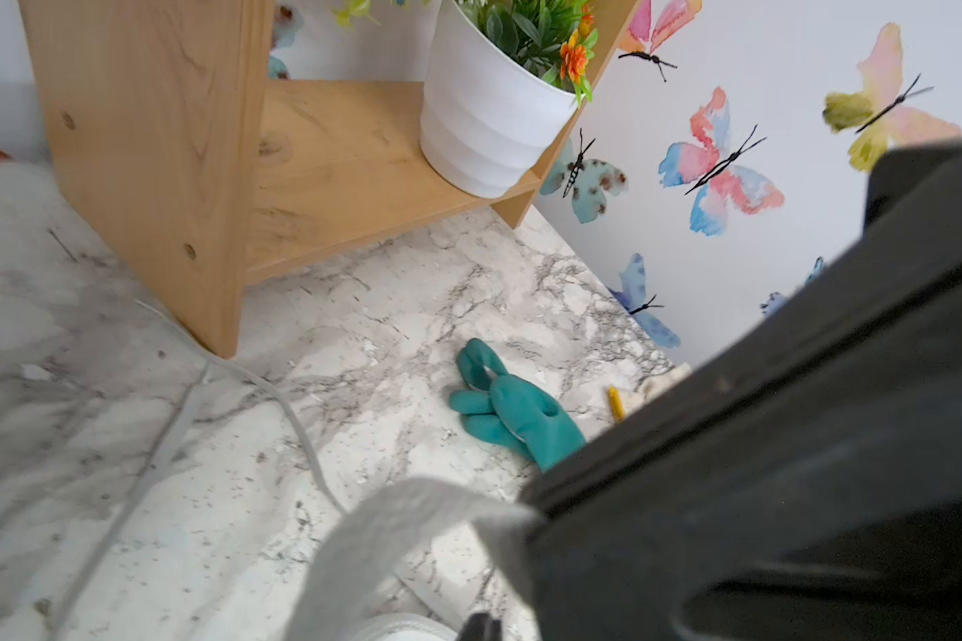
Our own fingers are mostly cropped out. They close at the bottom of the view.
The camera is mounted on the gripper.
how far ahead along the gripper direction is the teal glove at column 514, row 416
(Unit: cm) 24.9 centimeters.
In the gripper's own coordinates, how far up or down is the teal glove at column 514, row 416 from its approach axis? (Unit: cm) 10.4 centimeters down.
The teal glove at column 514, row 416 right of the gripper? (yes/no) No.
